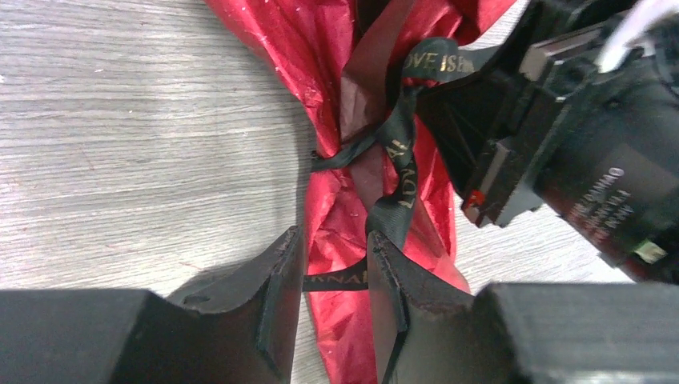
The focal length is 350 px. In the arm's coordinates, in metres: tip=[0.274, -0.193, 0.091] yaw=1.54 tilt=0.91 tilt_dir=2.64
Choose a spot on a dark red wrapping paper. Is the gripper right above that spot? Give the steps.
Dark red wrapping paper: pixel (298, 32)
Spot straight below the gripper: (273, 213)
Error right in the image: about 0.004 m
Error up in the image: about 0.100 m
Image right, in the arm's axes = (cos(yaw), sin(yaw)) = (cos(1.54), sin(1.54)) = (0.031, 1.000)
Image up, in the arm's axes = (-sin(yaw), cos(yaw)) = (-1.000, 0.031)
Move = error right * image right + error up * image up = 0.004 * (0.031, 1.000) + 0.100 * (-1.000, 0.031) = (-0.100, 0.007) m
New position = tip + move = (0.274, -0.193) + (-0.100, 0.007) = (0.174, -0.186) m
Length of the move = sqrt((-0.100)^2 + 0.007^2) = 0.100 m
Lined up (within 0.02 m)? 0.100 >= 0.02, so no
